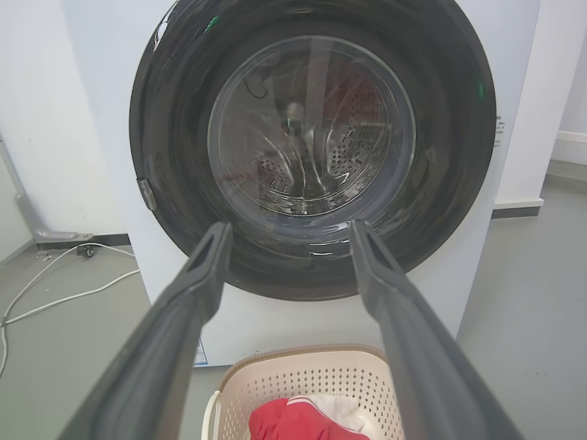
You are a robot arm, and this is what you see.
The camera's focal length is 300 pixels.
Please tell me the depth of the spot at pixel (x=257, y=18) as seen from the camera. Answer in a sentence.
Measured from the camera, the spot at pixel (x=257, y=18) is 0.337 m away.
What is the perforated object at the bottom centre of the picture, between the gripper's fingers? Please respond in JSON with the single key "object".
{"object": "laundry basket"}
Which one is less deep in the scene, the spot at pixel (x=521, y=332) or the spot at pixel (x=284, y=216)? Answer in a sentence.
Between the spot at pixel (x=521, y=332) and the spot at pixel (x=284, y=216), the one that comes first in depth is the spot at pixel (x=284, y=216).
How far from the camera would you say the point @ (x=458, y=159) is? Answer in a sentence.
The camera is separated from the point @ (x=458, y=159) by 0.407 m.
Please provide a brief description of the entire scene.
A white front-loading machine with a large, dark, round door stands on a grey floor against a pale wall. In front of it is a light-coloured perforated basket containing red and white fabric, and a white cable lies on the floor to the left. Two grey gripper fingers extend into view from the bottom of the picture.
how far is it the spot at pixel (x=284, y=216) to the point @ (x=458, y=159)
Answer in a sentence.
Measured point to point, the spot at pixel (x=284, y=216) and the point @ (x=458, y=159) are 0.280 m apart.
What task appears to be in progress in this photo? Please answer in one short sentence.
A robotic gripper appears to be doing laundry at a washing machine.
